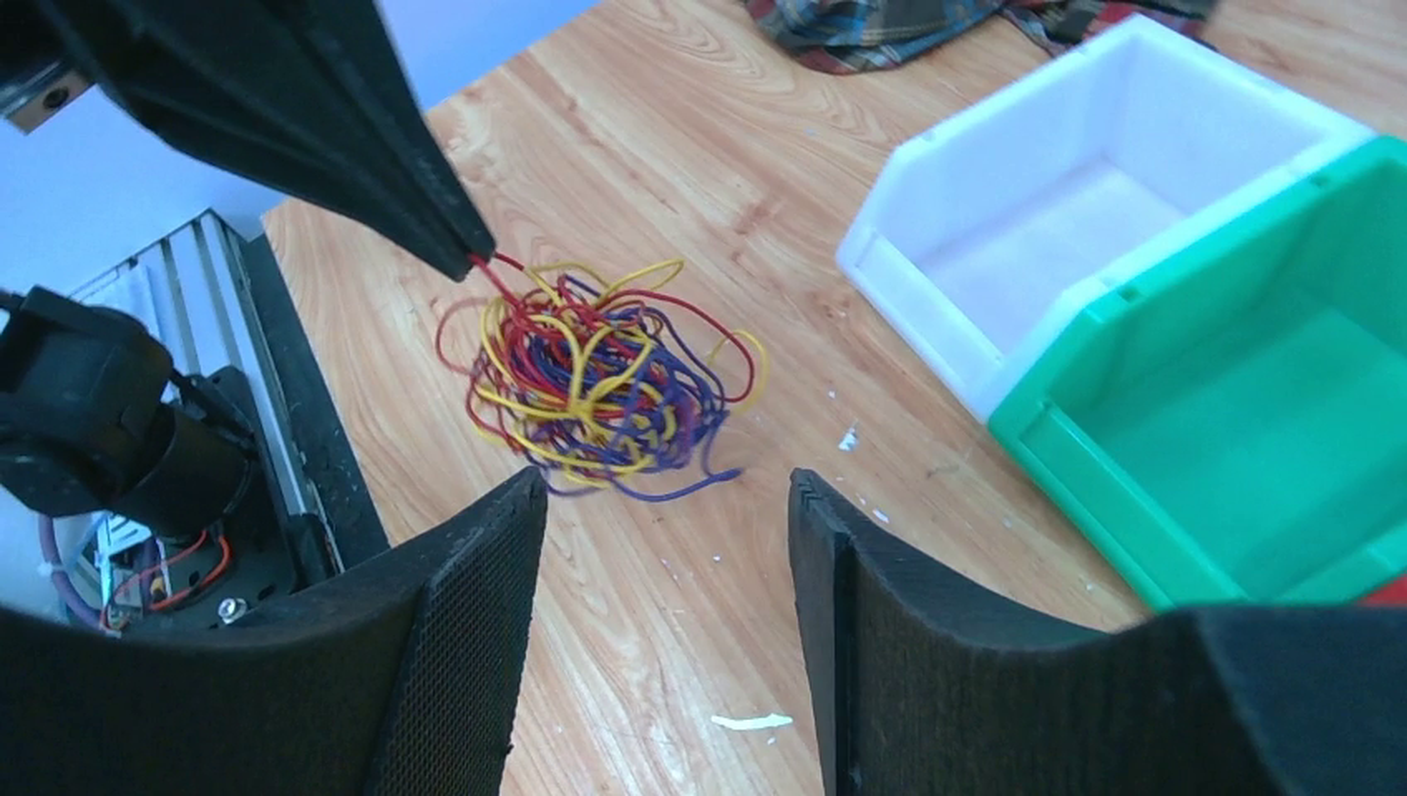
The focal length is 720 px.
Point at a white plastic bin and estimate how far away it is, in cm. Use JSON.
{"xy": [1027, 206], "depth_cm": 39.7}
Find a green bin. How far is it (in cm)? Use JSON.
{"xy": [1198, 422], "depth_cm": 31.2}
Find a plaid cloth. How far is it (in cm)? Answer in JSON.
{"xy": [847, 37], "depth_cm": 48.7}
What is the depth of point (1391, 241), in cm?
28.4
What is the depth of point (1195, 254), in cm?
26.9
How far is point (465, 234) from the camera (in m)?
0.18
